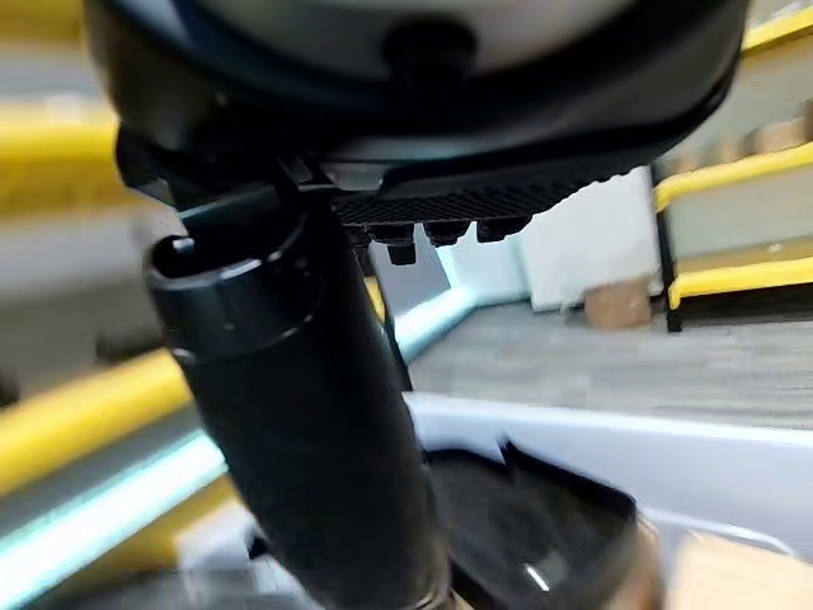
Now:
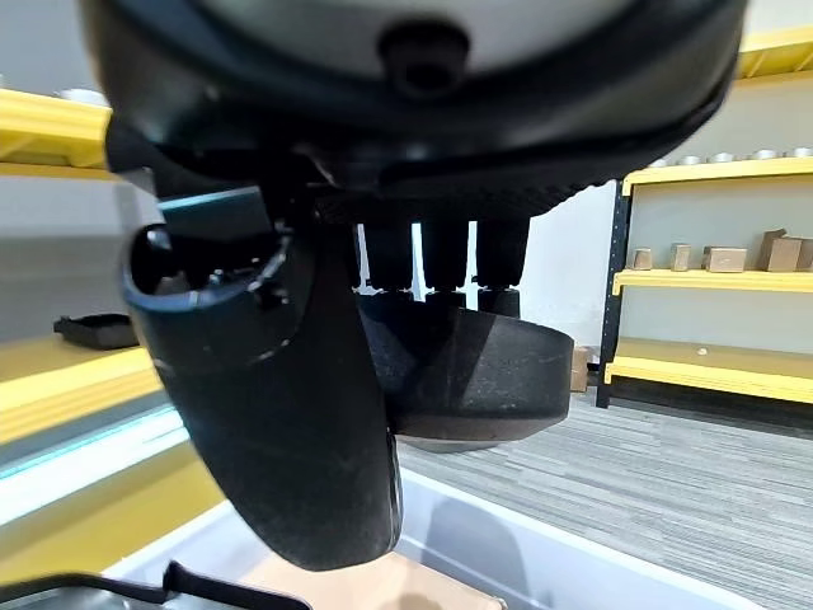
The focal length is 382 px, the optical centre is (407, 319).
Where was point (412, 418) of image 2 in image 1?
moved
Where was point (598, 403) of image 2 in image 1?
[670, 329]
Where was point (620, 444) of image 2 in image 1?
[709, 365]
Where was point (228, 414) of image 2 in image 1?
on the gripper
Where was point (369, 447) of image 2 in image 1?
on the gripper
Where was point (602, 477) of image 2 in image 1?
[698, 402]
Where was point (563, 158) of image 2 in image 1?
on the gripper
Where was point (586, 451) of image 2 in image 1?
[671, 381]
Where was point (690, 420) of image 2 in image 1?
[782, 322]
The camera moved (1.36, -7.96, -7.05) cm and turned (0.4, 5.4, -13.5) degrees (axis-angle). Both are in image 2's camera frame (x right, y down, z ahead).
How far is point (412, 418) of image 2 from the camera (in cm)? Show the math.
In image 1: it moved, so can't triangulate
Estimated depth ≈ 8.5 cm
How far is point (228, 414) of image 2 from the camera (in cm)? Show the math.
In image 1: it moves with the camera, so can't triangulate
Estimated depth ≈ 6.7 cm
